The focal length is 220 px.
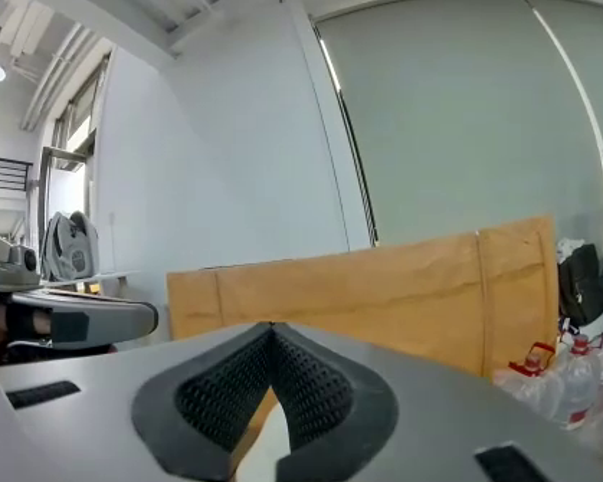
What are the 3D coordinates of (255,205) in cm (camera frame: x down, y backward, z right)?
(-18.6, -109.3, -23.7)

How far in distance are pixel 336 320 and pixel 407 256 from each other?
395mm

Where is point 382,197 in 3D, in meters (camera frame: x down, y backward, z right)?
(-0.215, -1.076, 0.414)

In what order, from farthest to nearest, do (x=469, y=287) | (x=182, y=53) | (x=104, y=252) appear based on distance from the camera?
(x=104, y=252), (x=182, y=53), (x=469, y=287)

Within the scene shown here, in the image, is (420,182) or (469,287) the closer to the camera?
(469,287)

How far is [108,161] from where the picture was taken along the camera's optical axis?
4.950ft

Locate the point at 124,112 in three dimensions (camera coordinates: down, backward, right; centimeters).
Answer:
(-117.6, -142.5, -162.9)

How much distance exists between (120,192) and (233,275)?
4.551ft

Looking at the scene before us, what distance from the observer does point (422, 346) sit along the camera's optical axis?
0.823 meters

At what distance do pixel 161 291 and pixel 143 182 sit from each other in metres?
0.833

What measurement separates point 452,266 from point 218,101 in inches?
59.56

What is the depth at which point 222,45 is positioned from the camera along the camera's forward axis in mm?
1101

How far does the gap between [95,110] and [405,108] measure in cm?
396.7

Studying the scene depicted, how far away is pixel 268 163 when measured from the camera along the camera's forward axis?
1061mm

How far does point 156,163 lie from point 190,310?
1059 millimetres

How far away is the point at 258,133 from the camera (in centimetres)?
106.8

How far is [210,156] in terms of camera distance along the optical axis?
45.57 inches

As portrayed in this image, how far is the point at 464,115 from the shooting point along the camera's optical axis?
918 mm

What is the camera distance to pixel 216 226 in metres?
1.166

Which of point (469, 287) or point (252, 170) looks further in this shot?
point (252, 170)

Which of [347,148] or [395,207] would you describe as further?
[395,207]

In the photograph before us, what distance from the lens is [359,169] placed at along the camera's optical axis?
3.386 feet

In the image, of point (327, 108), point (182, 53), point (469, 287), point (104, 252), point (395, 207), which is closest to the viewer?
point (469, 287)
